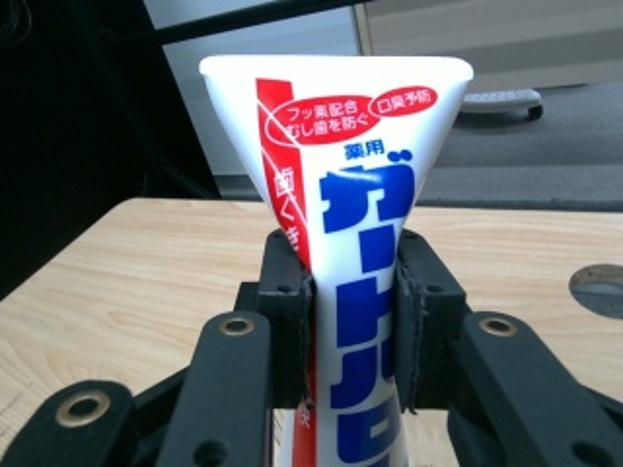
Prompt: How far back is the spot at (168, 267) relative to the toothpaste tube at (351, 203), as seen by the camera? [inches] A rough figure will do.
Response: 14

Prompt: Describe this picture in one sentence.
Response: A black robotic gripper holds a white toothpaste tube with red and blue Japanese printing upright above a light wooden table.

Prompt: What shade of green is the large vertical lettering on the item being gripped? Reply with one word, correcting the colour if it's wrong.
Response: Blue

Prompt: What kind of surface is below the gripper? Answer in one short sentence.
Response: It is a light wood-grain tabletop.

